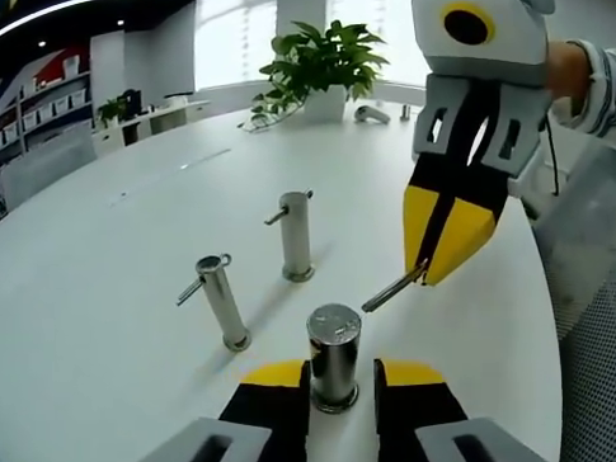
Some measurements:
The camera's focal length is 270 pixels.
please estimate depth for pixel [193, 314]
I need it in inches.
It's about 7.0in away.
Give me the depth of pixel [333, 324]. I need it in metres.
It's 0.091m away.
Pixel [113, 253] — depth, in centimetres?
Pixel [113, 253] sits about 24.3cm away.
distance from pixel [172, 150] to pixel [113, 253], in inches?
I'd say 18.4in.
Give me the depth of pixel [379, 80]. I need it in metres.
Close to 2.155m.
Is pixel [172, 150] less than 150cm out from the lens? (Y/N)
Y
